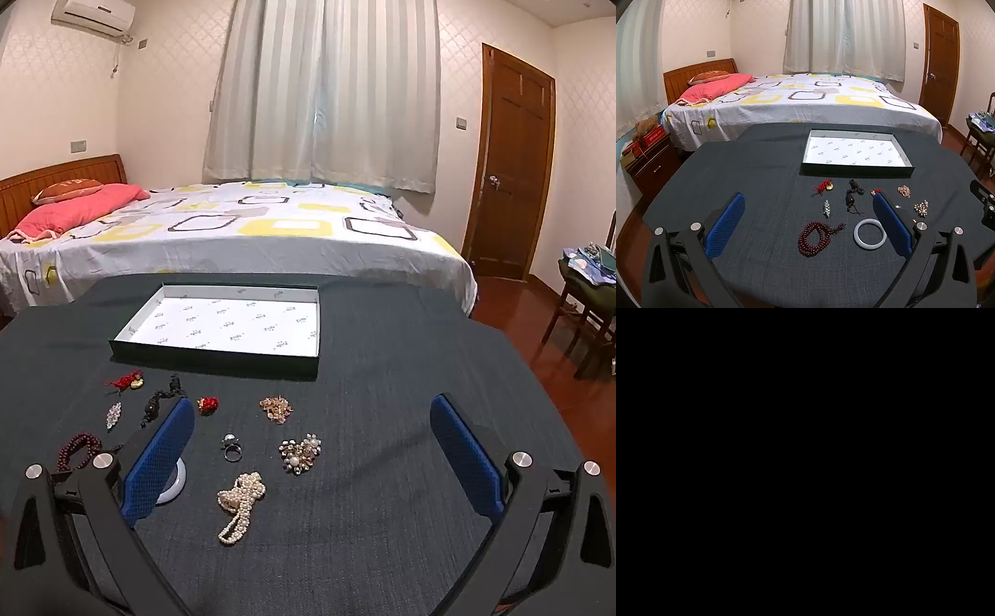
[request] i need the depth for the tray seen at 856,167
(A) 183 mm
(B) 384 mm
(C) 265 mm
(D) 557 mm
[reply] (B) 384 mm
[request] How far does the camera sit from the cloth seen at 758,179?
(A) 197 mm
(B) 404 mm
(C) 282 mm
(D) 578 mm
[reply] (B) 404 mm
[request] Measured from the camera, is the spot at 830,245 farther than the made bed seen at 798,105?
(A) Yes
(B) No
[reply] (B) No
